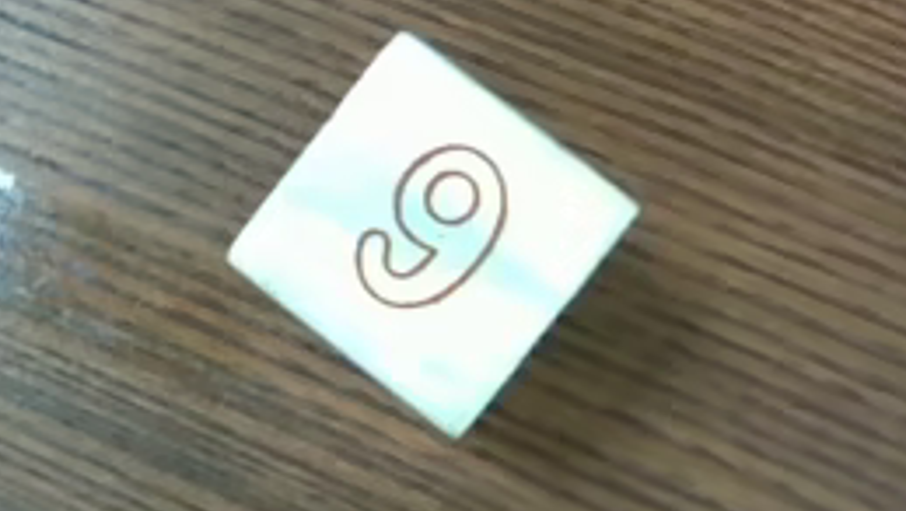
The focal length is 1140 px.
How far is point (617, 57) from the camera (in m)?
0.140
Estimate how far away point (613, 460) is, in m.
0.140
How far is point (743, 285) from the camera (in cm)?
13.9
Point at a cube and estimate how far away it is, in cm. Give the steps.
Pixel: (432, 229)
Endpoints: (315, 140), (548, 324)
Size in pixels = √((548 − 315)² + (324 − 140)²) = 297 px
Physical size ≈ 2.9 cm
Depth = focal length × physical size / size in pixels = 1140 × 2.9 / 297 = 11.1 cm
